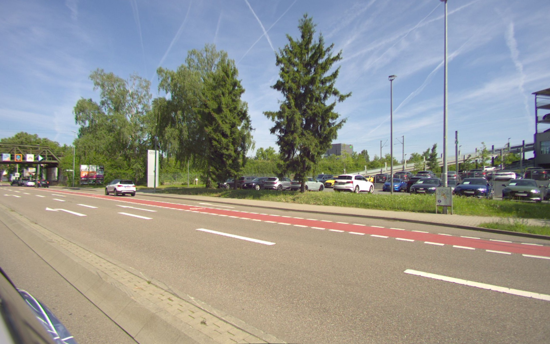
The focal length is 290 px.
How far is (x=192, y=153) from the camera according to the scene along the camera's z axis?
28316mm

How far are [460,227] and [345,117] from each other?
11144 millimetres

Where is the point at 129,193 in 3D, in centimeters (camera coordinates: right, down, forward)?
(-1259, 194, 2542)

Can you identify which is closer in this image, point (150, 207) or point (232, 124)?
point (150, 207)

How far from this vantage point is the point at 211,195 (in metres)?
26.2

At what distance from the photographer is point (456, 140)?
41584 mm

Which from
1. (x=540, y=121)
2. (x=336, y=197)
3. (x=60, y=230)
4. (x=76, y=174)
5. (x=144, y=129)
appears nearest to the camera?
(x=60, y=230)

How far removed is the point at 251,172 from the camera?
65956mm

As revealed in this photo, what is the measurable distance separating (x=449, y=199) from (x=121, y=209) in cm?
1618

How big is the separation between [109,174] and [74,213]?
52550mm

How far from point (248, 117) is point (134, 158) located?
29332mm

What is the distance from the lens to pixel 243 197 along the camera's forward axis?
2304 cm

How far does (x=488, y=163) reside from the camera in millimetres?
39578

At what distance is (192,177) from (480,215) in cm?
5581

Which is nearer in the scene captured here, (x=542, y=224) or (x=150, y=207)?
(x=542, y=224)

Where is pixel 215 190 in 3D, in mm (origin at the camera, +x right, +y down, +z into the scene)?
(-5426, 1904, 28241)

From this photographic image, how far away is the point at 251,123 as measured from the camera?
26563 mm

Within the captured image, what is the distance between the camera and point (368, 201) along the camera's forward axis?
1676cm

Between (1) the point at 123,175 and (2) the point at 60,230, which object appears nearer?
(2) the point at 60,230

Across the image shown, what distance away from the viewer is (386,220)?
1290cm

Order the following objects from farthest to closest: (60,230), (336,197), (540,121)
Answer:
1. (540,121)
2. (336,197)
3. (60,230)

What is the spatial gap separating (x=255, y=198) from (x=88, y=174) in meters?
45.4

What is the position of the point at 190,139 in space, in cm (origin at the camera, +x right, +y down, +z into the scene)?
(-772, -294, 2761)
